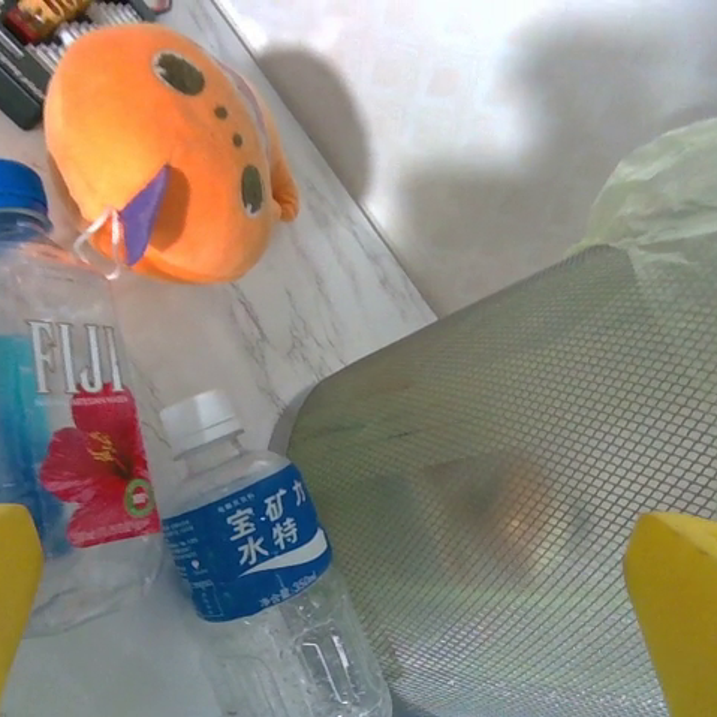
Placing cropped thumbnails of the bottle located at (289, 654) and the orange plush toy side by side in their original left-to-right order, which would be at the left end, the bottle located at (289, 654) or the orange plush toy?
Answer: The orange plush toy.
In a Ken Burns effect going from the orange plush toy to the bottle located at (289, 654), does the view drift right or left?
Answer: Right.
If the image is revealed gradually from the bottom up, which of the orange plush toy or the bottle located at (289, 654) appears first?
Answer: The bottle.
